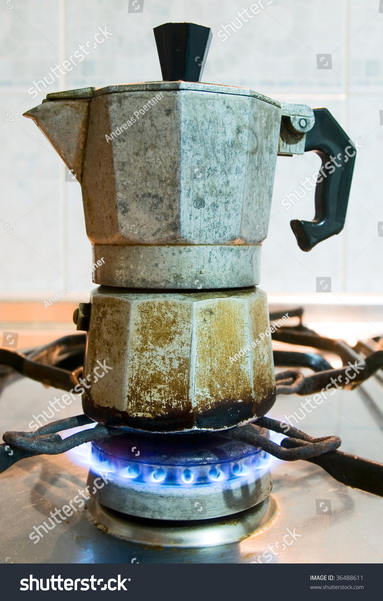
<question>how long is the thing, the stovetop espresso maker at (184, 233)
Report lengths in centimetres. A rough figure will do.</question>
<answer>I make the stovetop espresso maker at (184, 233) about 13 centimetres.</answer>
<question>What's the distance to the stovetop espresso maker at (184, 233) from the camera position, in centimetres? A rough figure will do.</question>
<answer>It's about 24 centimetres away.</answer>
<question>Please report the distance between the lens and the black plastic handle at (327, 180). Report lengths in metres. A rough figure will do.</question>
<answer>Around 0.29 metres.</answer>
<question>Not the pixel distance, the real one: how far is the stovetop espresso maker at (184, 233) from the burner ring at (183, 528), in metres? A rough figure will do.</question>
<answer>Roughly 0.09 metres in a straight line.</answer>
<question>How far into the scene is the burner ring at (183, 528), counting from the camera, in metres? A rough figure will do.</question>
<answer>Depth: 0.24 metres.</answer>
